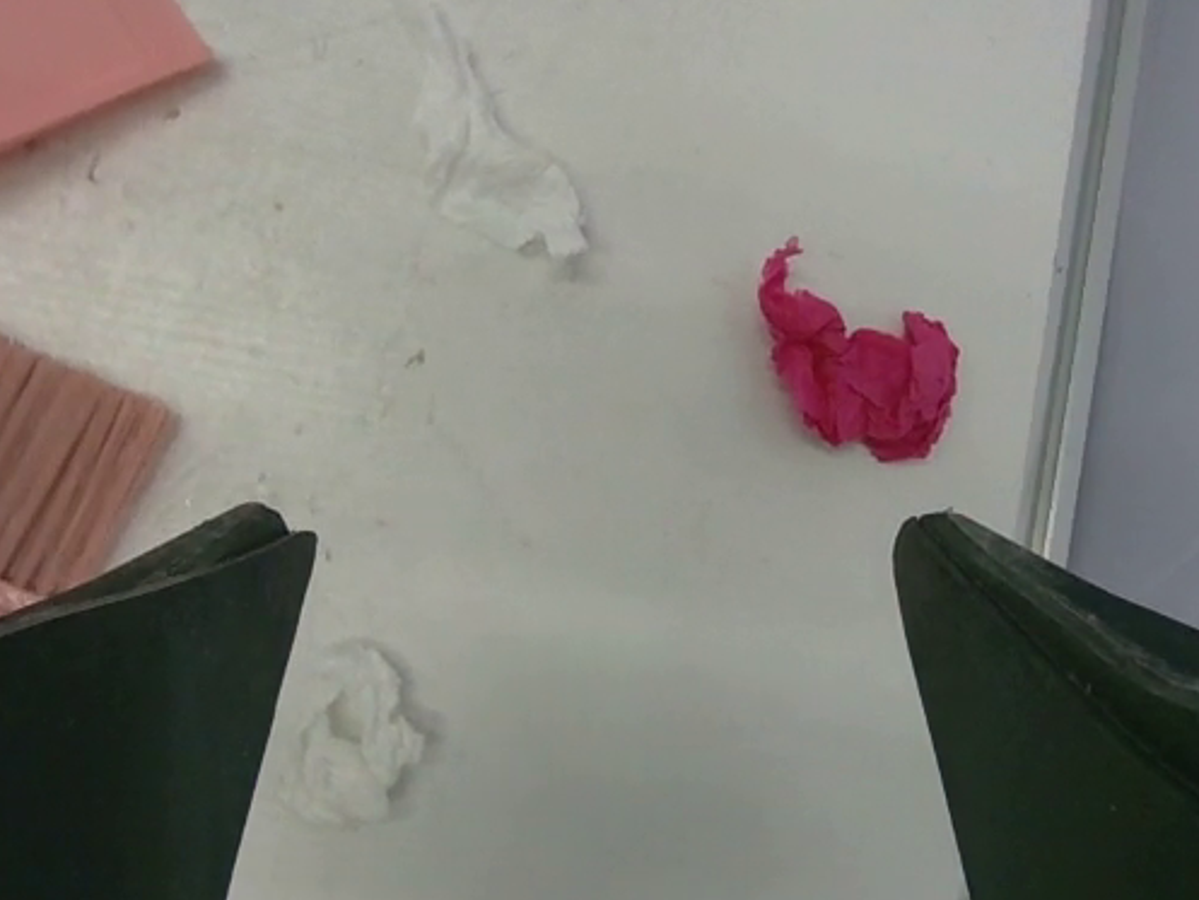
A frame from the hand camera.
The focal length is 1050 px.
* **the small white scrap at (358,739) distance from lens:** 31.2 cm
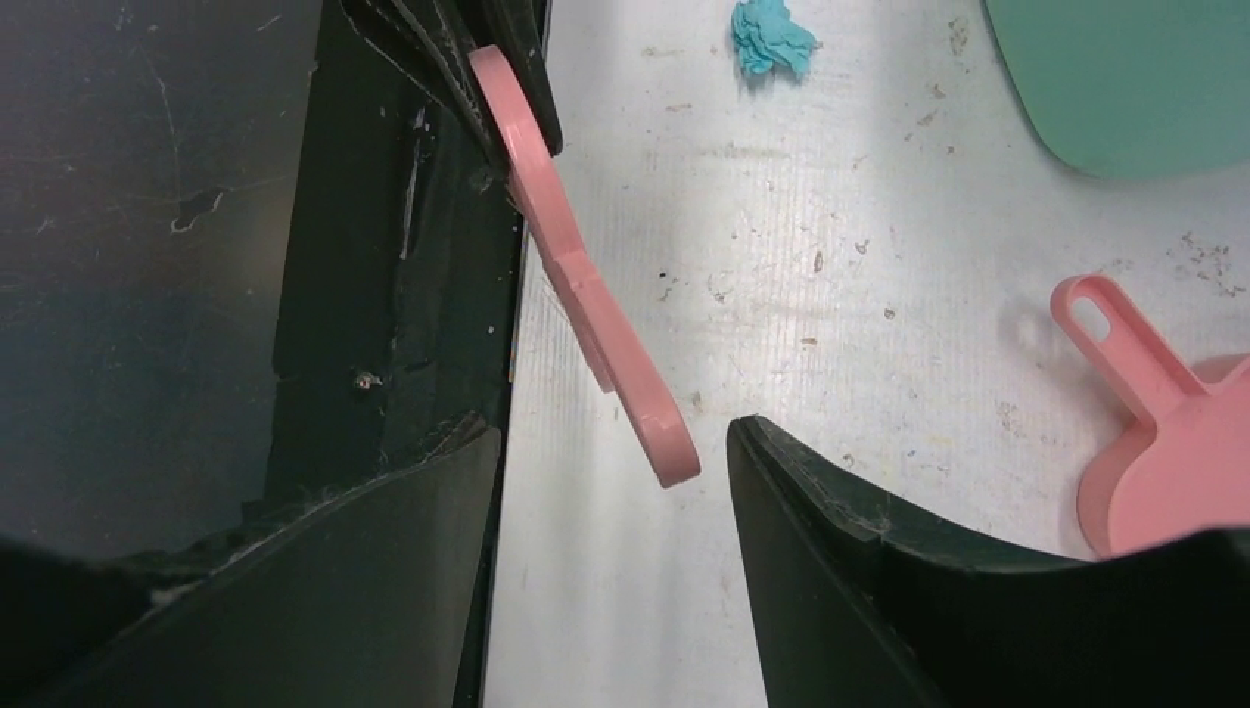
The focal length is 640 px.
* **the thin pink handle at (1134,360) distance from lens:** 28.4 cm
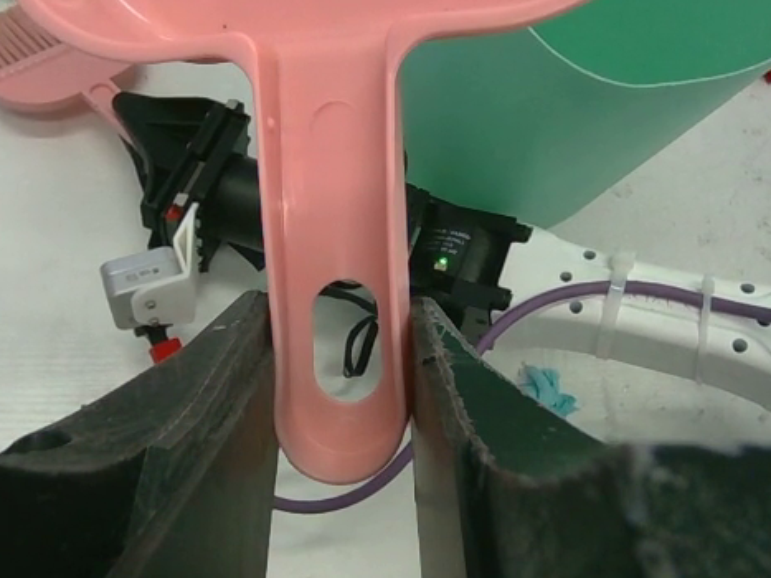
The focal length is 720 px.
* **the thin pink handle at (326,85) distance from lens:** 13.2 cm
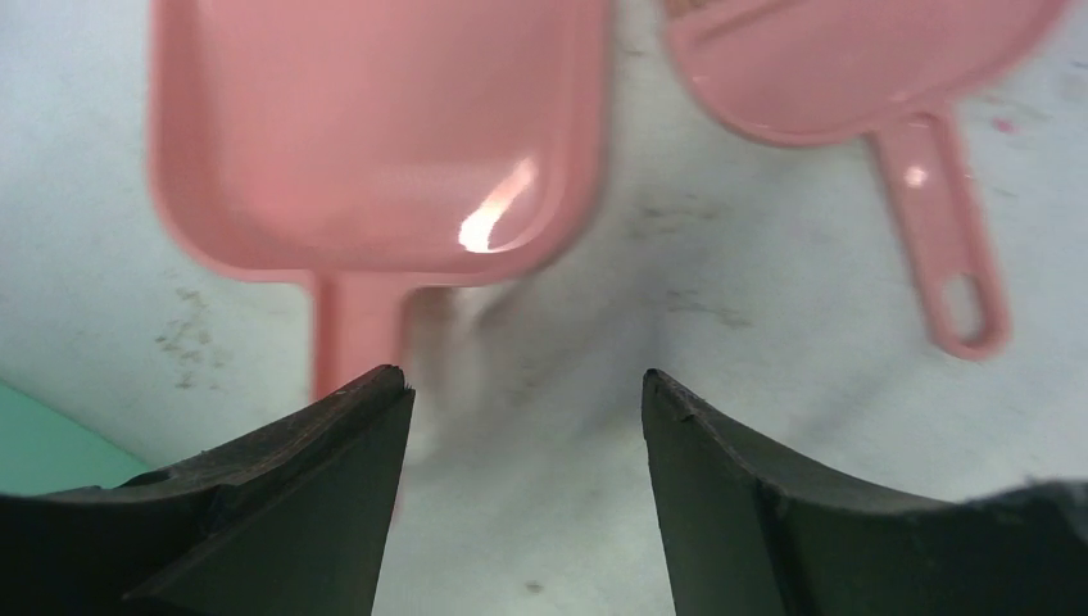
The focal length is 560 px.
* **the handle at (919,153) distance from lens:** 17.3 cm
